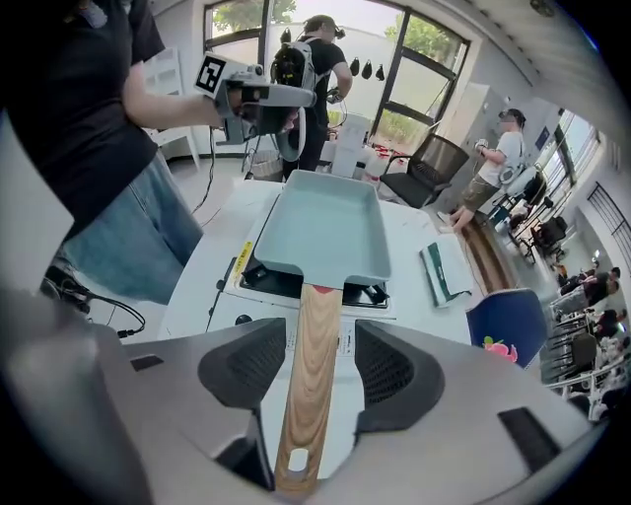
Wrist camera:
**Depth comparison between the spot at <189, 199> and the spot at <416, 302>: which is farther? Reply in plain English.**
The spot at <189, 199>.

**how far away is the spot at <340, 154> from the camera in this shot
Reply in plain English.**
I'd estimate 1.785 meters.

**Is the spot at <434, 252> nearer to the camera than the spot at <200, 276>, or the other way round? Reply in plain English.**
The spot at <200, 276> is closest.

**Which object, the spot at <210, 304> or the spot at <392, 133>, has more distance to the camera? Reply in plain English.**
The spot at <392, 133> is further away.

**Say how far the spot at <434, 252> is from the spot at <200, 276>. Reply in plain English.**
Approximately 0.589 meters.

